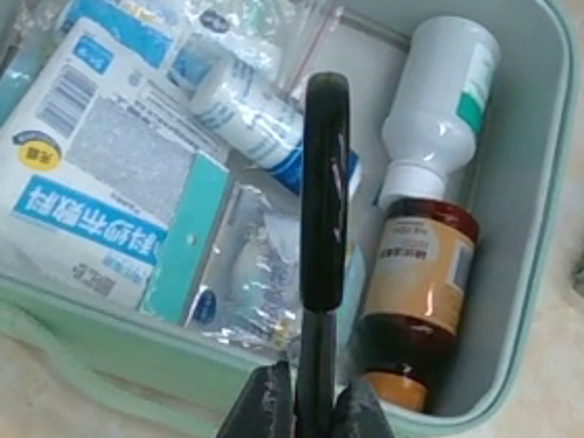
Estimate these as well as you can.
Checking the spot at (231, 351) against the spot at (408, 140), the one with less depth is the spot at (231, 351).
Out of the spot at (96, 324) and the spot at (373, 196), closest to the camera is the spot at (96, 324).
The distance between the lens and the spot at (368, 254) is 42.9cm.
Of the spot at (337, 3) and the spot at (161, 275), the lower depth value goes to the spot at (161, 275).
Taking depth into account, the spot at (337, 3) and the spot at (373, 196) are 9.9cm apart.
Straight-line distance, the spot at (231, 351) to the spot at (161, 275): 6.9cm.
